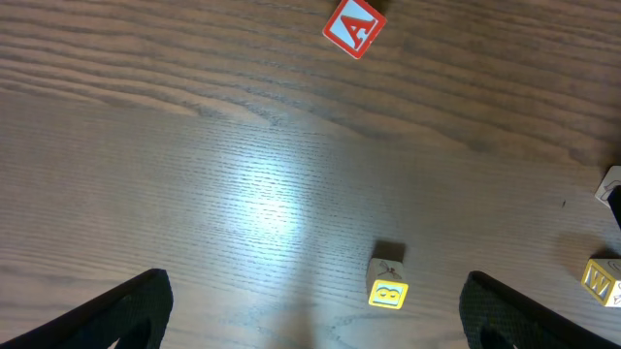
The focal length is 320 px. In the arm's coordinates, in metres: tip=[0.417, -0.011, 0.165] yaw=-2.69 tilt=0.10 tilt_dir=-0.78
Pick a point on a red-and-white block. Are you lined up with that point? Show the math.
Red-and-white block: at (356, 22)
Going straight down, the gripper lands at: (319, 140)
Offset right in the image ≈ 0.022 m
Offset up in the image ≈ 0.085 m
Image right, in the arm's axes = (cos(yaw), sin(yaw)) = (cos(-2.69), sin(-2.69)) = (-0.900, -0.436)
Image up, in the arm's axes = (-sin(yaw), cos(yaw)) = (0.436, -0.900)
Move = offset right × image right + offset up × image up = 0.022 × (-0.900, -0.436) + 0.085 × (0.436, -0.900) = (0.017, -0.086) m
Target = tip + move = (0.417, -0.011) + (0.017, -0.086) = (0.434, -0.097) m
Distance to move = √(0.017² + (-0.086)²) = 0.088 m
Lined up (within 0.02 m)? 0.088 ≥ 0.02, so no
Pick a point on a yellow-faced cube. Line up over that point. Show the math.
Yellow-faced cube: at (603, 271)
Going straight down, the gripper lands at: (319, 140)
Offset right in the image ≈ 0.248 m
Offset up in the image ≈ -0.107 m
Image right, in the arm's axes = (cos(yaw), sin(yaw)) = (cos(-2.69), sin(-2.69)) = (-0.900, -0.436)
Image up, in the arm's axes = (-sin(yaw), cos(yaw)) = (0.436, -0.900)
Move = offset right × image right + offset up × image up = 0.248 × (-0.900, -0.436) + (-0.107) × (0.436, -0.900) = (-0.270, -0.012) m
Target = tip + move = (0.417, -0.011) + (-0.270, -0.012) = (0.147, -0.023) m
Distance to move = √((-0.270)² + (-0.012)²) = 0.270 m
Lined up before the move (within 0.02 m)? 0.270 ≥ 0.02, so no
